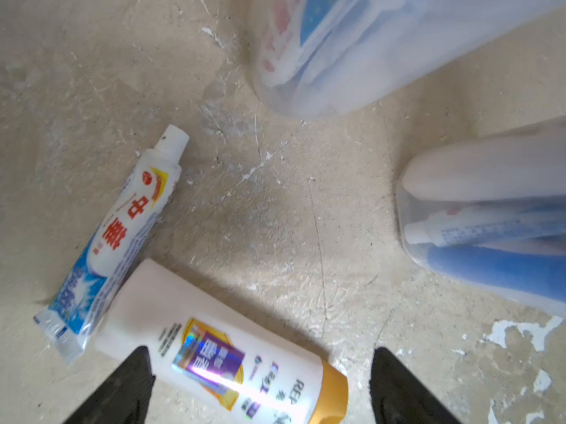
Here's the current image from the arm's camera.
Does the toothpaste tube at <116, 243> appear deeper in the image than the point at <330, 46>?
yep
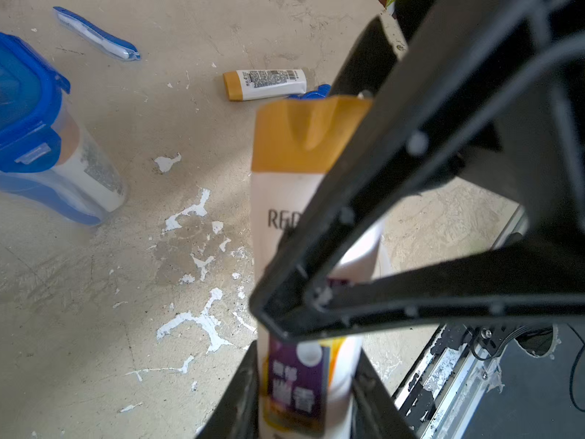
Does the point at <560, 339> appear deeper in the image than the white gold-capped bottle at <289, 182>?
yep
